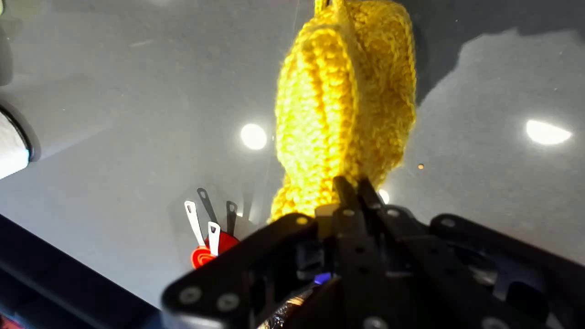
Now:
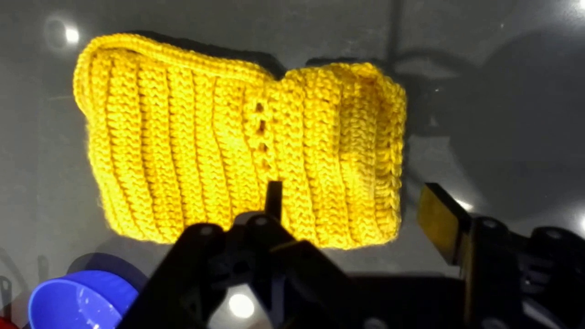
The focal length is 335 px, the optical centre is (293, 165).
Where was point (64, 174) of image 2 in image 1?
hidden
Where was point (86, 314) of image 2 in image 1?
hidden
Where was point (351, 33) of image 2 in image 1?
out of view
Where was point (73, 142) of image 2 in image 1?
hidden
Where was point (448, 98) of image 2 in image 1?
out of view
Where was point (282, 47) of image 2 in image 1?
out of view
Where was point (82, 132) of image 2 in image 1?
hidden
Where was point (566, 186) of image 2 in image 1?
out of view
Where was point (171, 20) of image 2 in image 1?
out of view
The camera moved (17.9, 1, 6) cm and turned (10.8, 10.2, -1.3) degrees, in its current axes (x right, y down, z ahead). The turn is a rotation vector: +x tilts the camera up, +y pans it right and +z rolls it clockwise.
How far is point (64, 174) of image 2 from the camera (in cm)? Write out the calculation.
Match in image 1: hidden, so can't triangulate
Depth by eye: about 35.0 cm
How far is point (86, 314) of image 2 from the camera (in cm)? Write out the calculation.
Match in image 1: hidden, so can't triangulate
Depth by eye: about 39.8 cm
